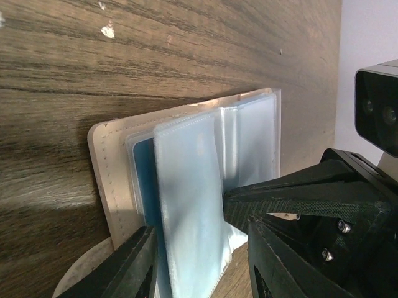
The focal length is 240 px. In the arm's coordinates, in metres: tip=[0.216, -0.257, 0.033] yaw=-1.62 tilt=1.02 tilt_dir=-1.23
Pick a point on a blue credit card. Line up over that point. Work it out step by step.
Blue credit card: at (144, 180)
Going straight down, the gripper lands at: (178, 232)
Error right in the picture ≈ -0.013 m
Error up in the picture ≈ 0.024 m
Picture right, in the arm's axes = (cos(yaw), sin(yaw)) = (cos(-1.62), sin(-1.62)) = (-0.049, -0.999)
Picture up, in the arm's axes = (-sin(yaw), cos(yaw)) = (0.999, -0.049)
Move = error right × picture right + error up × picture up = -0.013 × (-0.049, -0.999) + 0.024 × (0.999, -0.049) = (0.025, 0.012) m
New position = tip + move = (0.216, -0.257) + (0.025, 0.012) = (0.241, -0.245) m
Distance to move = √(0.025² + 0.012²) = 0.028 m
Lined up already (within 0.02 m)? 0.028 ≥ 0.02, so no
